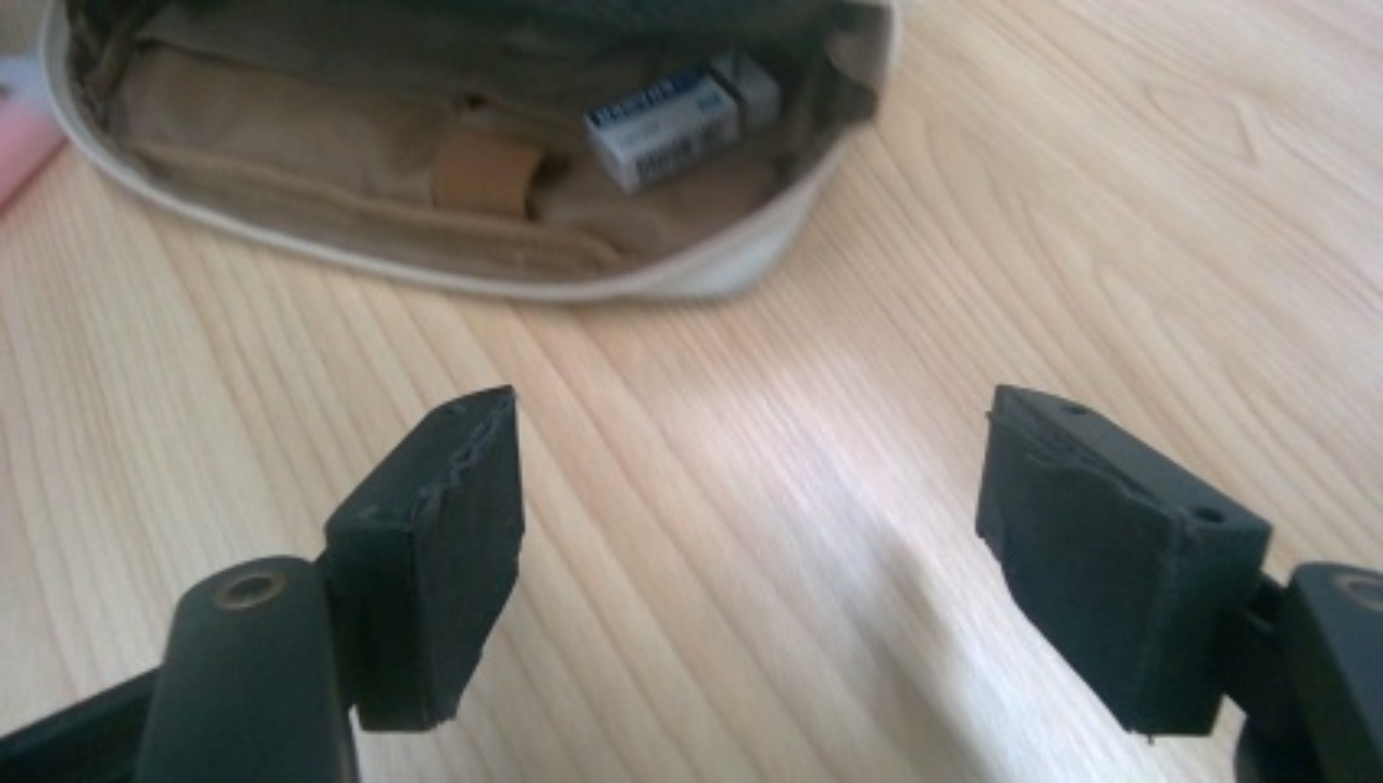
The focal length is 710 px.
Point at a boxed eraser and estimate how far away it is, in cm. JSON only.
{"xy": [660, 128], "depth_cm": 15.9}
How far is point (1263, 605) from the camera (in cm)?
6.6
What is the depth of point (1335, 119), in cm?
16.9
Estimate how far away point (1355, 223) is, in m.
0.156
